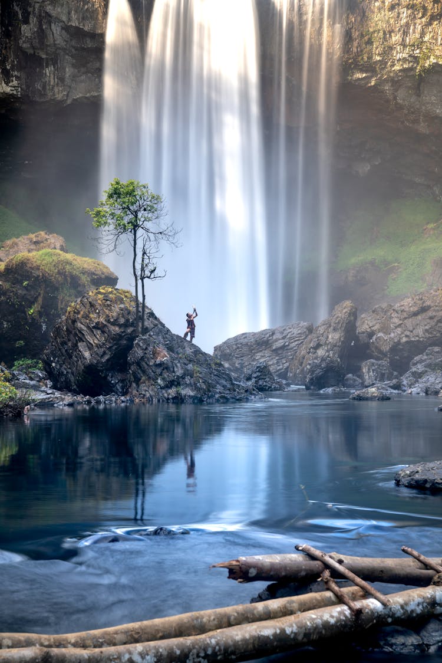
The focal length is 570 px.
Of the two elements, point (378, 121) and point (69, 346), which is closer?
point (69, 346)

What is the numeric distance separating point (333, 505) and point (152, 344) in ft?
71.3

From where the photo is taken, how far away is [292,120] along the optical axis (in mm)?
61375

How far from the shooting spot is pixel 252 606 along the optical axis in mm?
3344

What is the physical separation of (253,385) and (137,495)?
29.7m

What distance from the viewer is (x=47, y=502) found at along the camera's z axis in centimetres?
753

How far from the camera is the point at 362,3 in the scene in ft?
168

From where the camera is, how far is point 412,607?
11.7ft

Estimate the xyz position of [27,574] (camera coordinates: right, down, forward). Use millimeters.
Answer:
(-1699, 2129, 5023)

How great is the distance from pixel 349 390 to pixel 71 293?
20.1 metres

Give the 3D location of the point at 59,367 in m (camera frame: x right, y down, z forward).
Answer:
(-8.31, 1.86, 29.39)

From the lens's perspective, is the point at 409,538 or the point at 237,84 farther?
the point at 237,84

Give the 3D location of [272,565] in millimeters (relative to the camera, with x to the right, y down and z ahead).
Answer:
(335, 1522, 3719)

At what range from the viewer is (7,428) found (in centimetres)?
1571

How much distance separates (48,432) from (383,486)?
30.7 ft

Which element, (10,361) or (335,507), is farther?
(10,361)

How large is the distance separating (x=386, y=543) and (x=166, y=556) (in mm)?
2309

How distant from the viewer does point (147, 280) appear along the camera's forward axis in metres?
68.8

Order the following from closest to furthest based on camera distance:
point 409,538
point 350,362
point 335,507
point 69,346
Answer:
point 409,538
point 335,507
point 69,346
point 350,362

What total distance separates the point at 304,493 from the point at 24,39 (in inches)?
2018

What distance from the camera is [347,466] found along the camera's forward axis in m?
10.5

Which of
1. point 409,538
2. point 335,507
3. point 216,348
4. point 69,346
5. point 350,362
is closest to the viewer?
point 409,538

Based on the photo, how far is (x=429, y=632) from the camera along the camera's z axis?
363 centimetres
